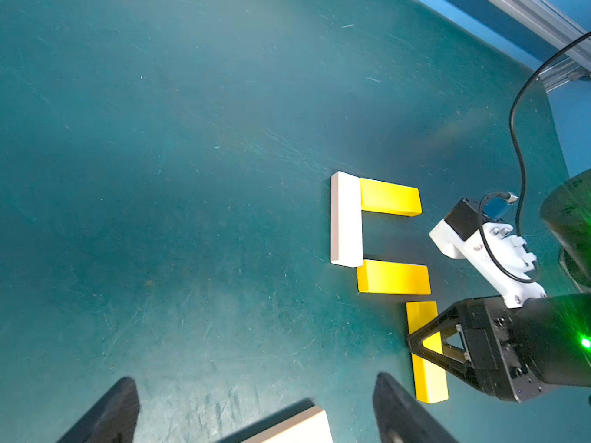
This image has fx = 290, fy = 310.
- Say how the jaws should travel, in their own frame, to arrive at the yellow block located at (429, 375). (Unit: centimeters) Roughly is fine. Say it as you would aloud.
- seventeen centimetres to the right, eighteen centimetres down and twelve centimetres forward
- Give the distance from the end effector fingertips to the yellow bar located at (382, 277). (Unit: centimeters) Roughly is fine. Say it as you would aloud.
- twenty-two centimetres
